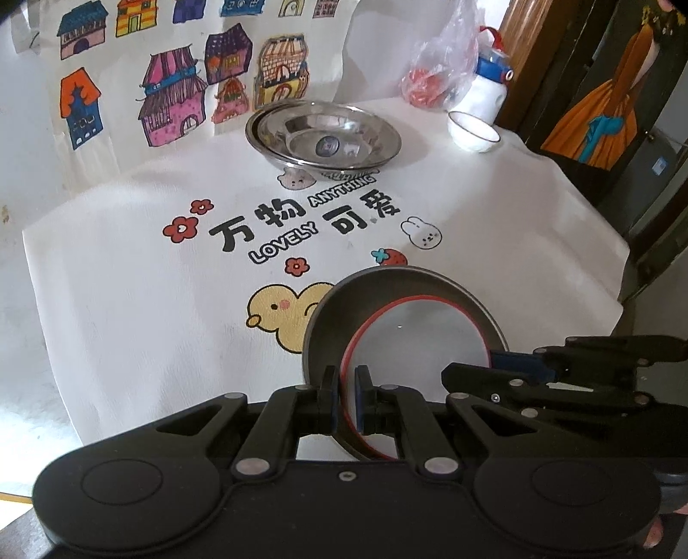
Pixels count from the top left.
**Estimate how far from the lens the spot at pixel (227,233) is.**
9.8 in

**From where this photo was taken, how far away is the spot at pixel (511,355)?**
6.3 in

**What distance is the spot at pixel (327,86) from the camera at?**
14.9 in

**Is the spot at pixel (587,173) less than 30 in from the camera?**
no

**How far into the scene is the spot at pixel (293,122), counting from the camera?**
13.1 in

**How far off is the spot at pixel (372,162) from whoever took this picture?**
11.6 in

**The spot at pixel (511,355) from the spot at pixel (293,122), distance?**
13.0 in

